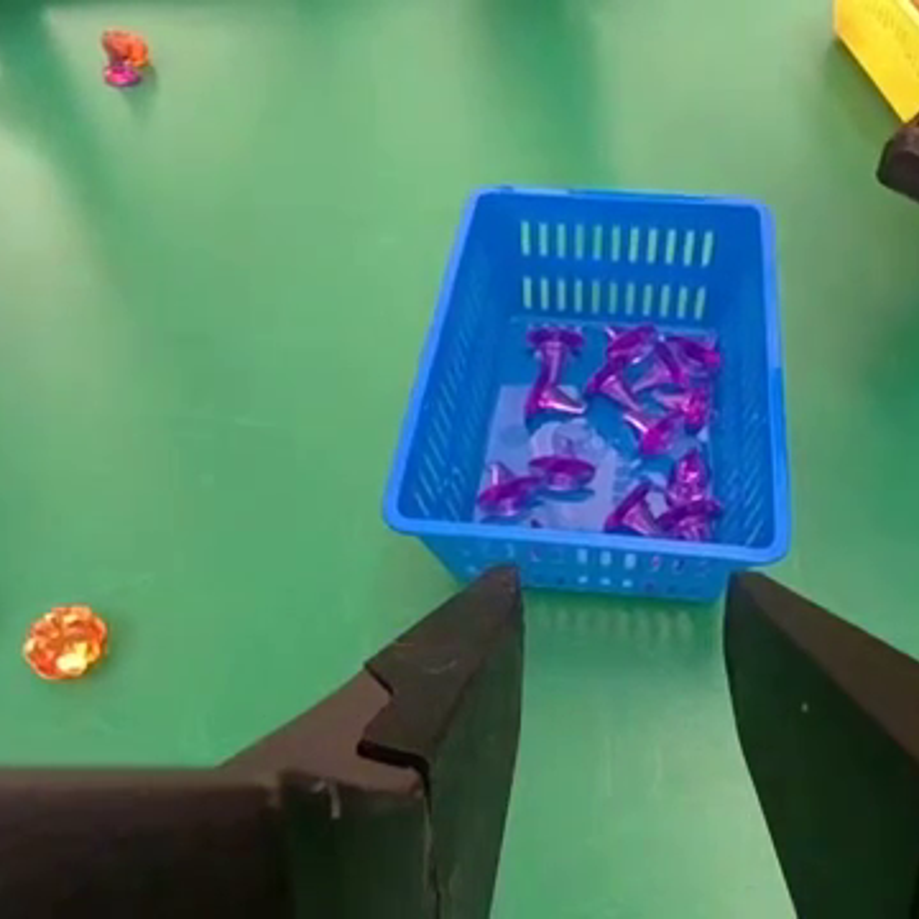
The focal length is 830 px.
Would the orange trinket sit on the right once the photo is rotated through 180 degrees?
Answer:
Yes
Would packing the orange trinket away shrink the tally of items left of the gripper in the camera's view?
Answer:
Yes
